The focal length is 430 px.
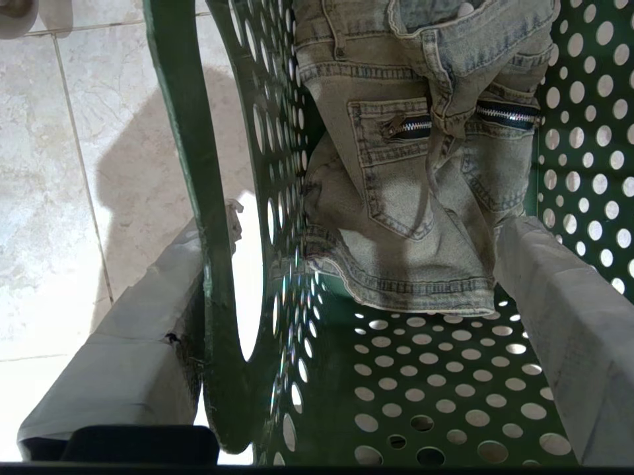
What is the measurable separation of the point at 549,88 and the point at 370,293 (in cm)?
23.1

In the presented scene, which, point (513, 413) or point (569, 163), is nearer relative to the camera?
point (513, 413)

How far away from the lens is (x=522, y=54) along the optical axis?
320 millimetres

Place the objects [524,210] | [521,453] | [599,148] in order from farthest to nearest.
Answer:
[524,210] → [599,148] → [521,453]

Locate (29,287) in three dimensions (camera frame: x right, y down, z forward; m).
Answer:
(-0.313, 0.055, 0.472)

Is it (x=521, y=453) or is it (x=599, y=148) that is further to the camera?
(x=599, y=148)

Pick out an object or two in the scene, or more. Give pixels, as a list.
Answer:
- basket (218, 198)

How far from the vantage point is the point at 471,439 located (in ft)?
0.713

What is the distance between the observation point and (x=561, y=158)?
1.108 ft

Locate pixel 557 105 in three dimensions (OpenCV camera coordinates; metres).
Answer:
(0.198, -0.108, 0.343)

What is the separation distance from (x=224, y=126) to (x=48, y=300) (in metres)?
0.272

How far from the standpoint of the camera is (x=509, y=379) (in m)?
0.272

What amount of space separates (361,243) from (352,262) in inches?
0.72

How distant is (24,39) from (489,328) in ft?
1.620

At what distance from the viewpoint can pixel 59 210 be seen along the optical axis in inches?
17.48

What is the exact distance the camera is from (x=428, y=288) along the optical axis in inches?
14.05

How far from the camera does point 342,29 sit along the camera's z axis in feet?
0.992

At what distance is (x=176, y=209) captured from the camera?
456 millimetres
